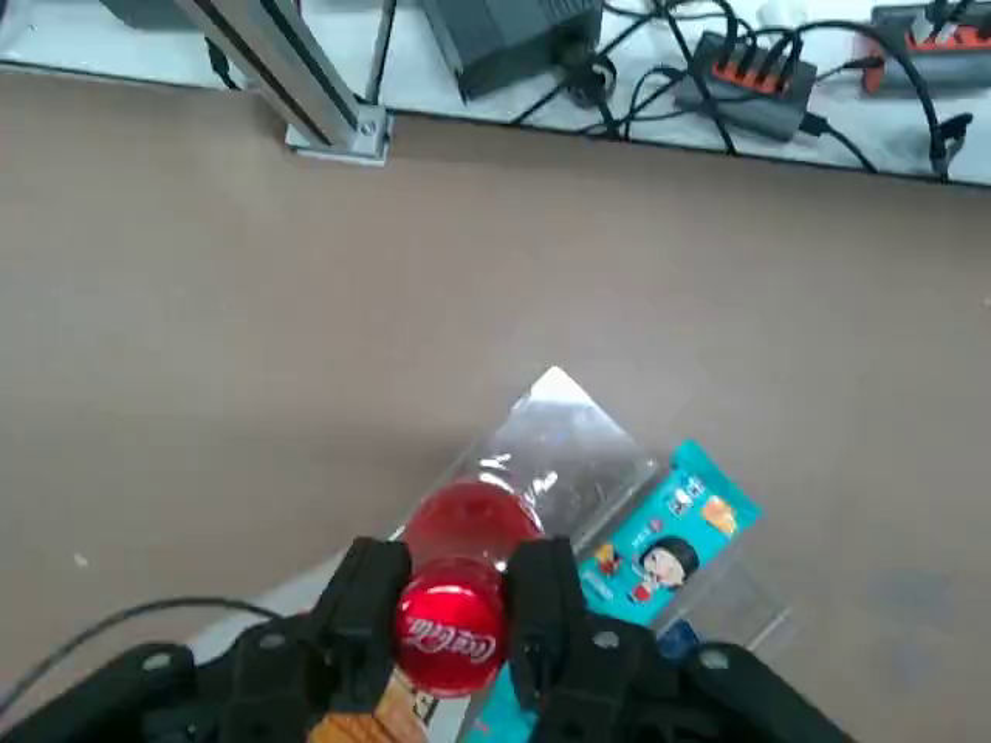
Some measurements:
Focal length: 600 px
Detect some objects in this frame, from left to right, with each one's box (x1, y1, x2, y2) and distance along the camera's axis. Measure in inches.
- clear plastic container: [430, 367, 658, 551], 12.5 in
- blue snack package: [465, 441, 760, 743], 13.0 in
- clear plastic container: [655, 537, 796, 663], 17.5 in
- black power adapter: [674, 31, 816, 142], 17.5 in

